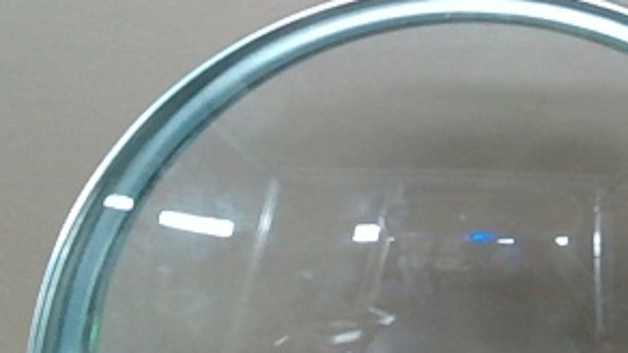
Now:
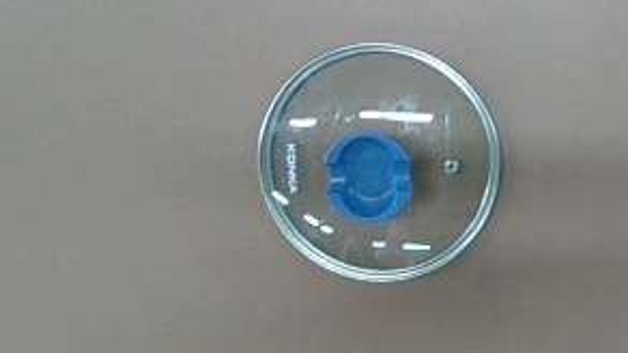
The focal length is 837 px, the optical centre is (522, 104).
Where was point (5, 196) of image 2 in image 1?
out of view
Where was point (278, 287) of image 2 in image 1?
out of view
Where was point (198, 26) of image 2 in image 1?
out of view
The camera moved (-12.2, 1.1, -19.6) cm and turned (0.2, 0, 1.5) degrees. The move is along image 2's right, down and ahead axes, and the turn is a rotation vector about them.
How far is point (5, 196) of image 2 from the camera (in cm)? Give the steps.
In image 1: out of view, so can't triangulate
Depth by eye ≈ 60.0 cm
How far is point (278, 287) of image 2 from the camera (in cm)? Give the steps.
In image 1: out of view, so can't triangulate
Depth by eye ≈ 60.8 cm
